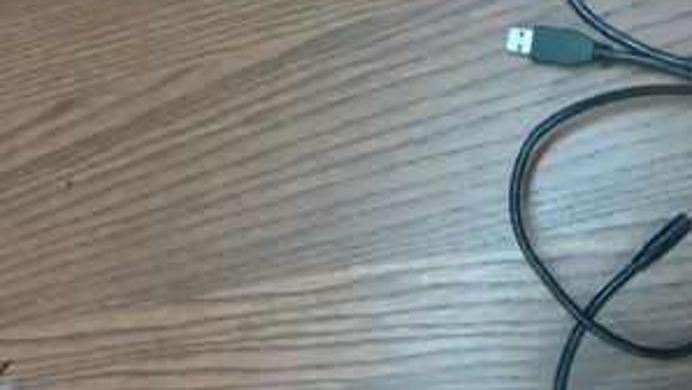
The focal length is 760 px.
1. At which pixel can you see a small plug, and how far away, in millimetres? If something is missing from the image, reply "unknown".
683,228, 316 millimeters
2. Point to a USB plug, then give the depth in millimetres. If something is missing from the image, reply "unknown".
537,40, 335 millimeters
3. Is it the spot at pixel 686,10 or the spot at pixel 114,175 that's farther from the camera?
spot at pixel 114,175
